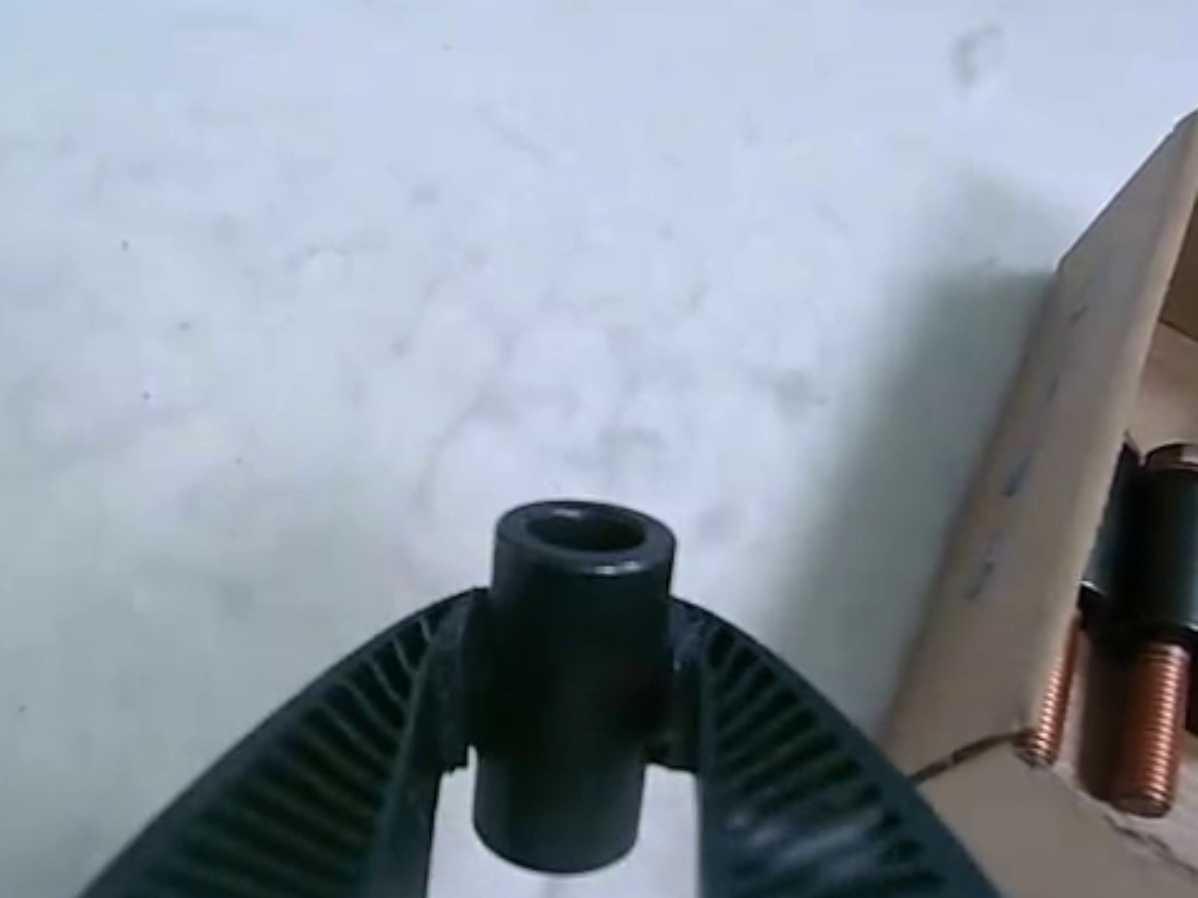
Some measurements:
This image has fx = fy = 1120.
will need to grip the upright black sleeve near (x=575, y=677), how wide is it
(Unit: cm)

Best guess: 2.0 centimetres.

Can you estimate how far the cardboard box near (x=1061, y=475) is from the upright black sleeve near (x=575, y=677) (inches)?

The distance is about 4.1 inches.

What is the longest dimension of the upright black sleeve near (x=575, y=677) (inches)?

Around 1.6 inches, longest side.

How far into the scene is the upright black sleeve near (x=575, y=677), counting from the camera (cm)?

About 12.0 centimetres from the camera.

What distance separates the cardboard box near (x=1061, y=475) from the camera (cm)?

Close to 18.5 centimetres.

